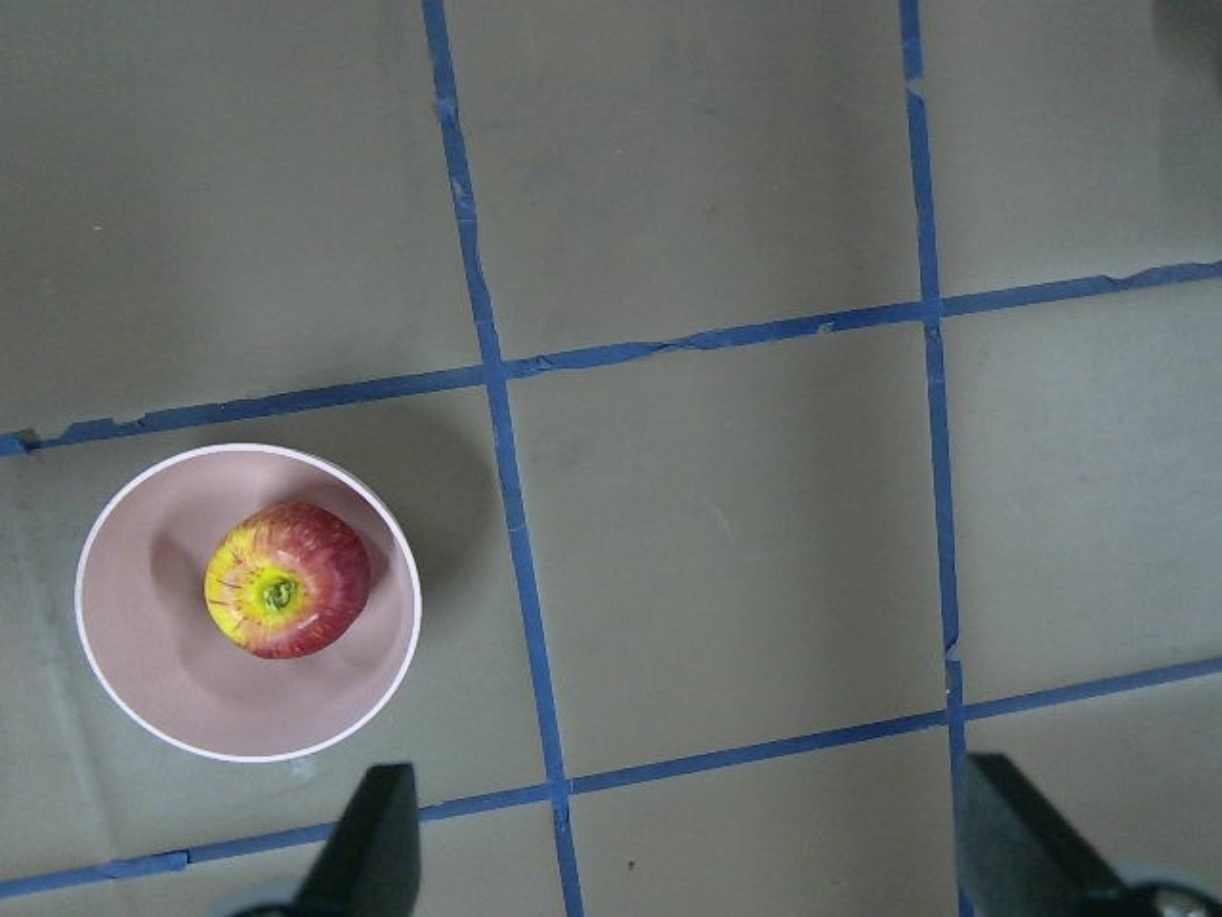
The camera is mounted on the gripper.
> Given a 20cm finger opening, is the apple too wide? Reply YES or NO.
NO
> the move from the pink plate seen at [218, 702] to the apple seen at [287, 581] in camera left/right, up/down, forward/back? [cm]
Right by 4cm / up by 6cm / back by 3cm
